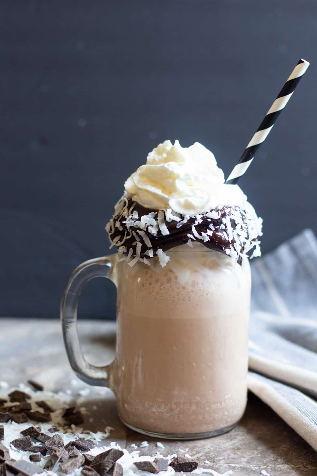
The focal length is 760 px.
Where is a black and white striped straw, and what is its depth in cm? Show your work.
Location: (268, 122)
Opposite edges: (230, 183), (305, 61)
Size in the image = √((305 − 230)² + (183 − 61)²) = 143 px
Real size ≈ 8.9 cm
Depth = focal length × real size ÷ size in the image = 760 × 8.9 ÷ 143 = 47.3 cm
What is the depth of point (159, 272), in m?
0.456
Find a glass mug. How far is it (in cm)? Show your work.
Location: (172, 340)
Opposite edges: (150, 260), (199, 437)
Size in the image = √((199 − 150)² + (437 − 260)²) = 184 px
Real size ≈ 11.2 cm
Depth = focal length × real size ÷ size in the image = 760 × 11.2 ÷ 184 = 46.3 cm
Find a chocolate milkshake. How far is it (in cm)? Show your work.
Location: (182, 295)
Opposite edges: (180, 436), (182, 148)
Size in the image = √((182 − 180)² + (436 − 148)²) = 288 px
Real size ≈ 17.4 cm
Depth = focal length × real size ÷ size in the image = 760 × 17.4 ÷ 288 = 45.9 cm
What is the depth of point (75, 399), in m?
0.537
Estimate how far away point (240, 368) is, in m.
0.480
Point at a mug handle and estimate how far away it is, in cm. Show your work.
Location: (71, 320)
Opposite edges: (81, 379), (83, 262)
Size in the image = √((83 − 81)² + (379 − 262)²) = 117 px
Real size ≈ 7.6 cm
Depth = focal length × real size ÷ size in the image = 760 × 7.6 ÷ 117 = 49.4 cm
